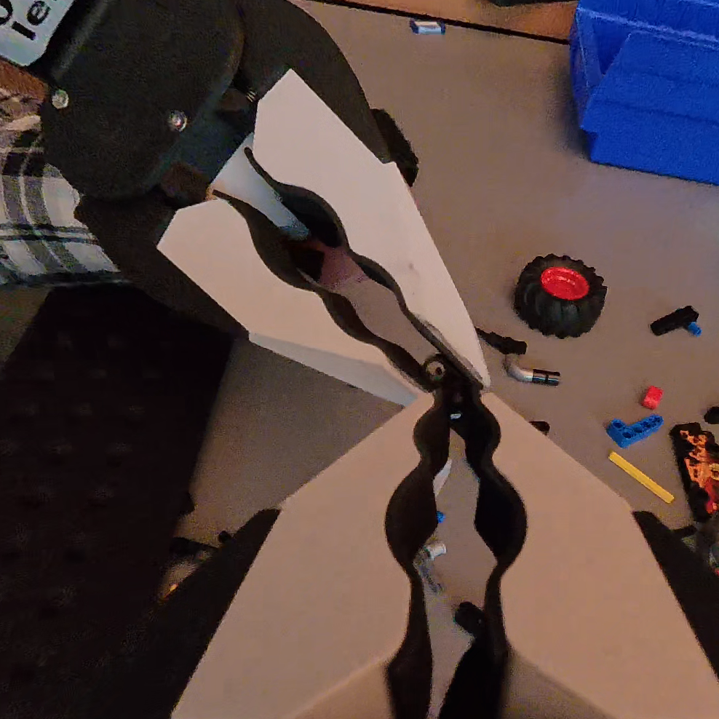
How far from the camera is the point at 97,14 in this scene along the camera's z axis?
0.673 ft

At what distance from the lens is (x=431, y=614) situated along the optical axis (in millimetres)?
237

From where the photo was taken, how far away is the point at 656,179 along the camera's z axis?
503 millimetres

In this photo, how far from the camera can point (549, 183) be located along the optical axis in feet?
1.598

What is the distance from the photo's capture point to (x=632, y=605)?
6.8cm

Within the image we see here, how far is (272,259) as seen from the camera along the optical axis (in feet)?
0.602

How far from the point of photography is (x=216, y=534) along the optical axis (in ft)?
0.868

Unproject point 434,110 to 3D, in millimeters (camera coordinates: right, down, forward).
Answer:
(75, -213, 563)

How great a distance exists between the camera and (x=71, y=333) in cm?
32.0

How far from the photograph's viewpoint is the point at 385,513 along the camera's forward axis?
91 millimetres
